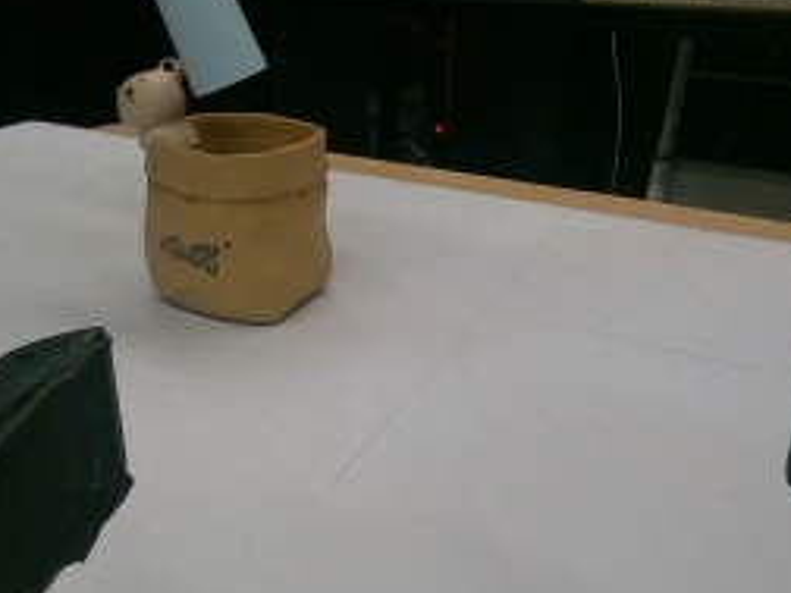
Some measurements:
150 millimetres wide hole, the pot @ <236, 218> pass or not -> Yes
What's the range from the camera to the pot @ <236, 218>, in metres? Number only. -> 0.276
